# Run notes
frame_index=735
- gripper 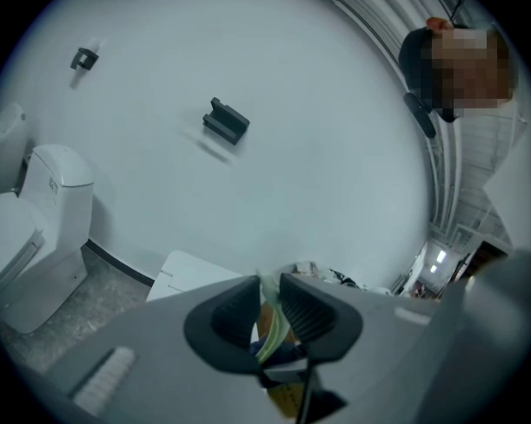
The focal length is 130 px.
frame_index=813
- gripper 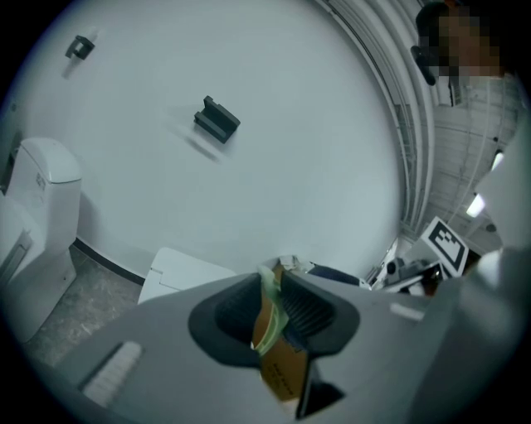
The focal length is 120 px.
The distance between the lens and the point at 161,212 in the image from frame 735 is 553mm.
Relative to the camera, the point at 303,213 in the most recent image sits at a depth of 813mm.
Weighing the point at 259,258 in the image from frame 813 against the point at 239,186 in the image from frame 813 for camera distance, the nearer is the point at 239,186 in the image from frame 813.
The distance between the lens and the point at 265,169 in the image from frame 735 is 601mm.
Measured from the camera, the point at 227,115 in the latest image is 393mm away.
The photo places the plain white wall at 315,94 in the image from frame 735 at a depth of 514mm.
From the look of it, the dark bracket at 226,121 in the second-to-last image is 472mm from the camera.
